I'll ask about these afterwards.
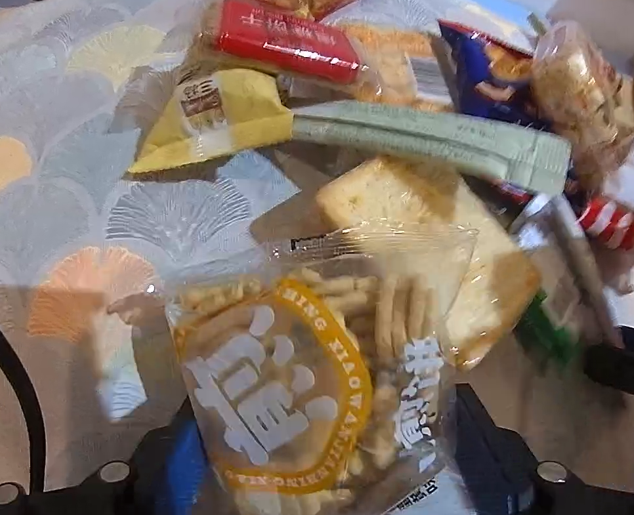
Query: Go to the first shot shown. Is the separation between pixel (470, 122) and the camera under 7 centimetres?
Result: no
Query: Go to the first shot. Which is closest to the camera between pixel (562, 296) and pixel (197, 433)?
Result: pixel (197, 433)
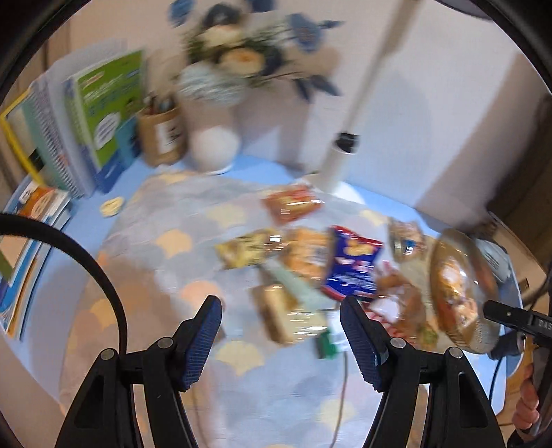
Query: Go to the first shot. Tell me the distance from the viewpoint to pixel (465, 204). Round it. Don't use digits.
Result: fourteen centimetres
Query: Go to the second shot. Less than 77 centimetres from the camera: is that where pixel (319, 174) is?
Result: yes
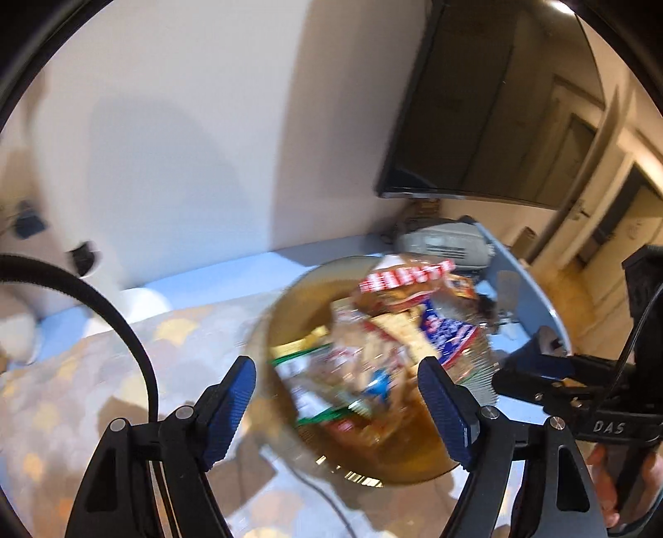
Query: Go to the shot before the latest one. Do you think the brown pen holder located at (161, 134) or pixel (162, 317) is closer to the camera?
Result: pixel (162, 317)
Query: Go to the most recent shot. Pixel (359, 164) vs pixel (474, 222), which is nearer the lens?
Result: pixel (359, 164)
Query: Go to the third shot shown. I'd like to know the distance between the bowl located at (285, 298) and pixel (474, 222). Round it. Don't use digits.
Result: forty-six centimetres
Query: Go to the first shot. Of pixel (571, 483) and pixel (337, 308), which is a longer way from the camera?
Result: pixel (337, 308)
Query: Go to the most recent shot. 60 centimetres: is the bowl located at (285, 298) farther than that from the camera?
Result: no
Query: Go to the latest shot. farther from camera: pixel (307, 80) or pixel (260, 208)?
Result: pixel (260, 208)
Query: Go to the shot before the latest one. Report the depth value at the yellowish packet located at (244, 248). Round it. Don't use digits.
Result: twenty-seven centimetres
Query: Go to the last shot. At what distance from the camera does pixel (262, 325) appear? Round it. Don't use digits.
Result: thirty-two centimetres
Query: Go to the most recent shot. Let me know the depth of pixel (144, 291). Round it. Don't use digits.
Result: thirty centimetres
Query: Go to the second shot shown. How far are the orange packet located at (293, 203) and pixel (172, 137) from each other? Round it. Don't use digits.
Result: twenty-eight centimetres
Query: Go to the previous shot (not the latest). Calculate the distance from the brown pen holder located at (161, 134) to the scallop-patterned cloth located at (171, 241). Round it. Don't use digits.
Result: twenty-two centimetres
